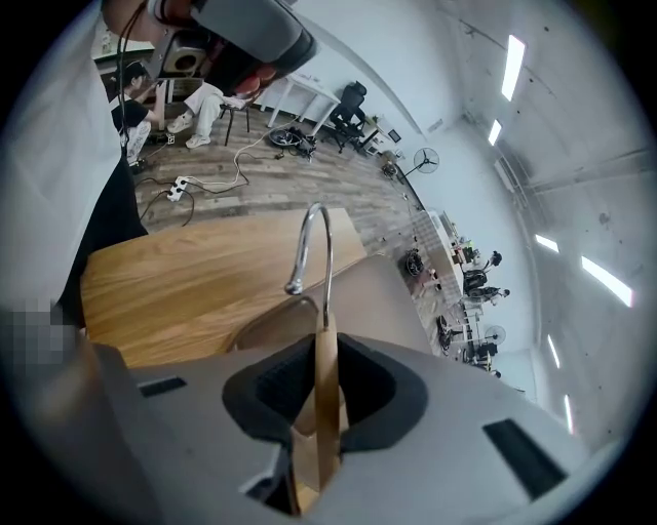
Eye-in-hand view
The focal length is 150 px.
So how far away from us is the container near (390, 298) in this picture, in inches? 9.5 in or so.
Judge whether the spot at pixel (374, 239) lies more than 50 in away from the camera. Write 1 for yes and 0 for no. 1
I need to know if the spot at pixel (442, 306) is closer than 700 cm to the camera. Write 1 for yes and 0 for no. 1
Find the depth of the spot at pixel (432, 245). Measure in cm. Roughly 173.6 cm.
